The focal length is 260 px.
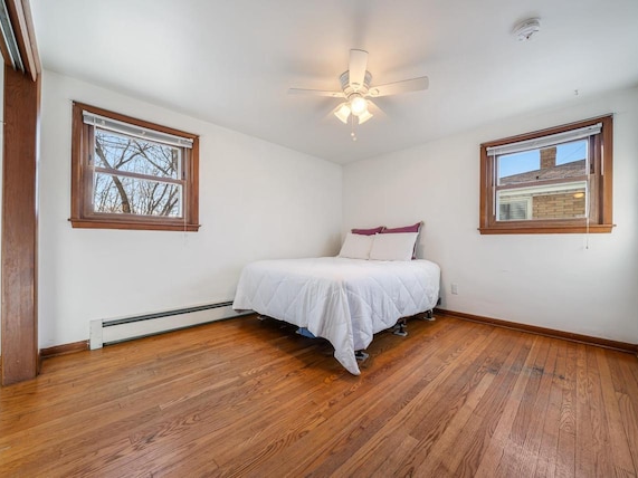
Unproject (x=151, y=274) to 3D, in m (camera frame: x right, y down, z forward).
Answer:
(-1.65, 0.35, 2.48)

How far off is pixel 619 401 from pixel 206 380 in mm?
2499

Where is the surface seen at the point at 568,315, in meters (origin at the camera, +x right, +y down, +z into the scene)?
(2.37, 0.73, 2.48)

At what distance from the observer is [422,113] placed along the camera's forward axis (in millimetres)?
2638

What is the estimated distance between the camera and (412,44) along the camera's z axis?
1.71m

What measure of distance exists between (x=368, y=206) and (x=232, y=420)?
11.1ft

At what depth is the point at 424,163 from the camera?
11.3 feet

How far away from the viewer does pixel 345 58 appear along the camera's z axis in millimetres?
1845

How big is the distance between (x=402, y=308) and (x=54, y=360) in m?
2.87

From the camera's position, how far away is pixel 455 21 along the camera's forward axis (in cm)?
155

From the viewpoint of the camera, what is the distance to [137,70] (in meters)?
2.00

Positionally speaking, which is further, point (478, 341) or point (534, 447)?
point (478, 341)

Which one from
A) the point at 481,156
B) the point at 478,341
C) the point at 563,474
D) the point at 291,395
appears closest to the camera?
the point at 563,474

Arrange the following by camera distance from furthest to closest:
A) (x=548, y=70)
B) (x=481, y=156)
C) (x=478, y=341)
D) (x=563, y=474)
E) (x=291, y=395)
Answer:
(x=481, y=156) → (x=478, y=341) → (x=548, y=70) → (x=291, y=395) → (x=563, y=474)

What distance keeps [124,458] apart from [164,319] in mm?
1589

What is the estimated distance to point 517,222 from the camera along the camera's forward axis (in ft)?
9.11

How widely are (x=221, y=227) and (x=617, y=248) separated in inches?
150

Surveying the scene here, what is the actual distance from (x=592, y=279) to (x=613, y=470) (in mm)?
1923

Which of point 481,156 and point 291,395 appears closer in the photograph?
point 291,395

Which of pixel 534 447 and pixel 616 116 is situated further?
pixel 616 116

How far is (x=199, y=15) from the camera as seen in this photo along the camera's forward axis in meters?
1.50

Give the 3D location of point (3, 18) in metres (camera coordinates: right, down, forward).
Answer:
(-1.56, -1.09, 1.24)

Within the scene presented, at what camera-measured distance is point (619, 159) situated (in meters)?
2.27
